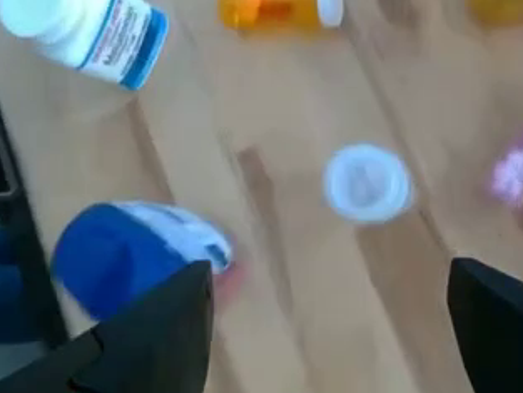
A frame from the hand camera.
Prompt: If the small white-capped bottle at (368, 186) were nudged toward the picture's centre line, which way would it travel, left or right?
Response: left

Prompt: Between saying the small white bottle at (94, 27) is on the photo's right and saying it is on the photo's left, which is the mistake, the first or the second?
Response: the first

Prompt: A tool is carried from the orange bottle at (274, 4) straight over to the small white-capped bottle at (368, 186). Does it head left or right in the picture?
Response: right

Prompt: Rotate the picture so its right edge becomes the top. Is the orange bottle at (274, 4) now below or above the small white bottle at (94, 27)?
Response: above

